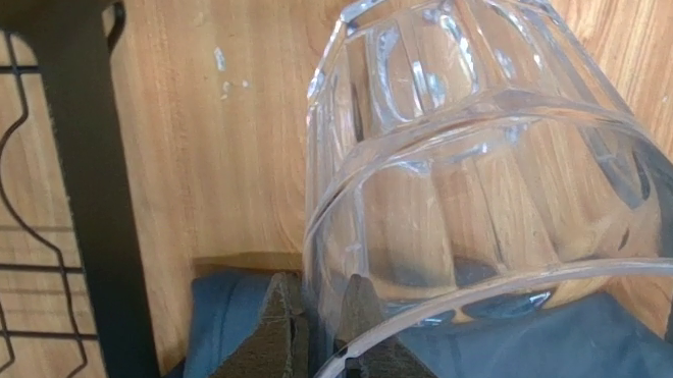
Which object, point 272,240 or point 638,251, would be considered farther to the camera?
point 272,240

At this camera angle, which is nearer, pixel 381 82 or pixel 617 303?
pixel 381 82

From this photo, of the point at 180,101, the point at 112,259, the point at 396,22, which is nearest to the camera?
the point at 396,22

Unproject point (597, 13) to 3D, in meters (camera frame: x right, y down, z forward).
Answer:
(0.095, -0.064, 0.243)

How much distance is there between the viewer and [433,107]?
122 mm

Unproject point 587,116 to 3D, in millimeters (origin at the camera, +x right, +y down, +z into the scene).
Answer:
(45, -13, 119)

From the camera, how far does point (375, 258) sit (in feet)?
0.352

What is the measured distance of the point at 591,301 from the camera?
0.286m

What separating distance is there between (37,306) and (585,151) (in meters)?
0.292

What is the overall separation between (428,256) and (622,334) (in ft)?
0.715

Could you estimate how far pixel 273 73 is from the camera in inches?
10.19

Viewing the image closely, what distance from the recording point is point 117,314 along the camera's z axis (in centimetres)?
25.0

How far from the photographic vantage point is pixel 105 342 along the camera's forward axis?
25.2cm

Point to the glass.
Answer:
(500, 189)

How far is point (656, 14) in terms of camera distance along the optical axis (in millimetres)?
242

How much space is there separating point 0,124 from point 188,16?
9.5 cm

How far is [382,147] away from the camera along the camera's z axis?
0.391ft

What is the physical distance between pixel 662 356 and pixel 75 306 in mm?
272
